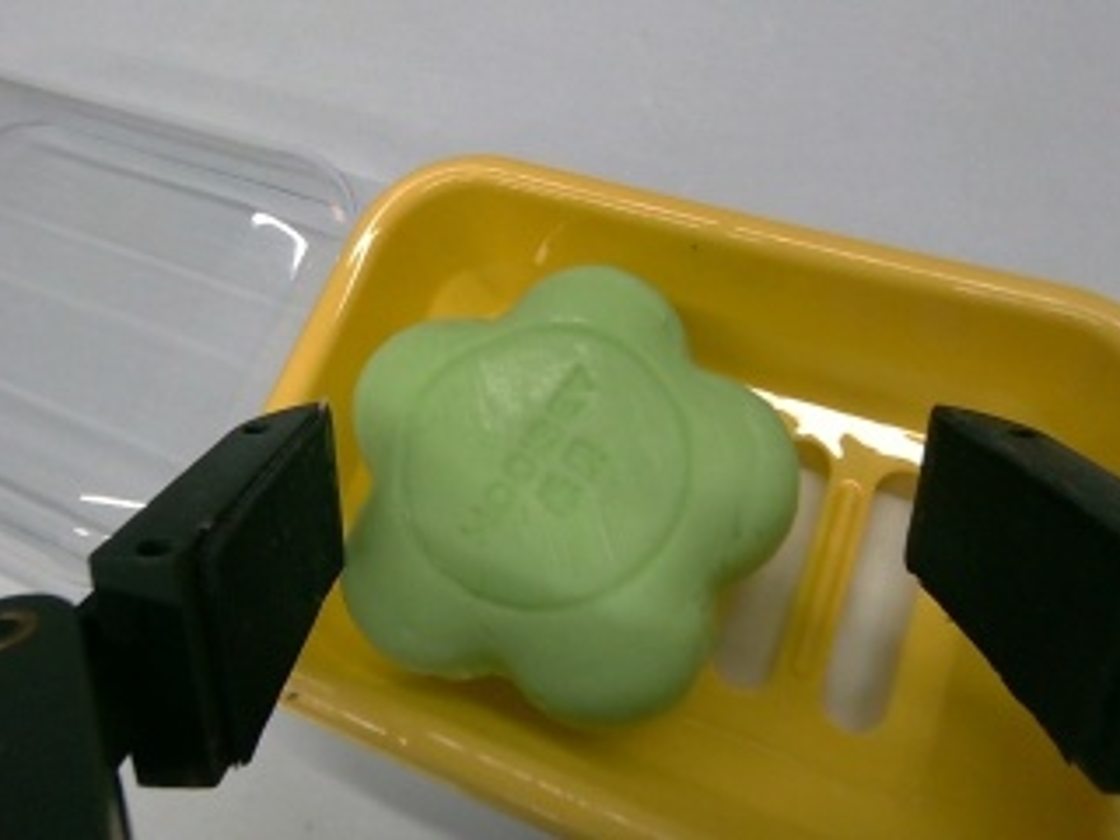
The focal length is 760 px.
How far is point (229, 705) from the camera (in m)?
0.066
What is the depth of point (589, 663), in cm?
9.3
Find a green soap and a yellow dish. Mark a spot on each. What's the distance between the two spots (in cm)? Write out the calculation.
Green soap: at (572, 491), depth: about 9.8 cm
Yellow dish: at (1027, 376), depth: about 11.5 cm
Offset across the image: about 7.1 cm
Depth offset = 11.5 - 9.8 = 1.7 cm
Straight-line distance = sqrt(offset across the image^2 + depth offset^2) = sqrt(7.1^2 + 1.7^2) = 7.3 cm
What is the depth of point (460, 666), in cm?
9.9
